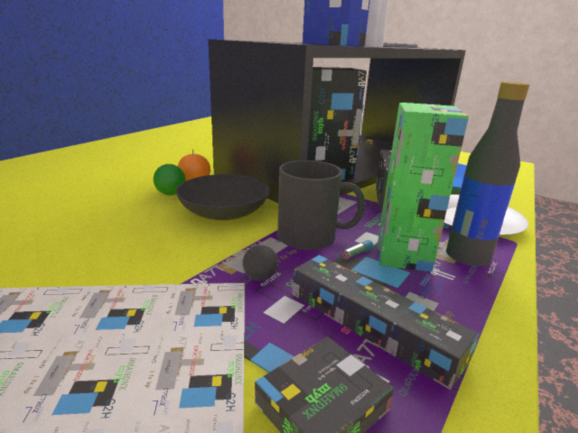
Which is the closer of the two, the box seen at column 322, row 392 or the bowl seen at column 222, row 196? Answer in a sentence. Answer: Comparing the box seen at column 322, row 392 with the bowl seen at column 222, row 196, the nearer to the camera is the box.
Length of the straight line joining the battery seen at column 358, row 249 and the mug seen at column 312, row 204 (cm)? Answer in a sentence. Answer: As the crow flies, the battery seen at column 358, row 249 to the mug seen at column 312, row 204 is 8.7 cm.
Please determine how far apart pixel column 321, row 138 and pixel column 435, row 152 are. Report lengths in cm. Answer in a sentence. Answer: As the crow flies, pixel column 321, row 138 to pixel column 435, row 152 is 31.1 cm.
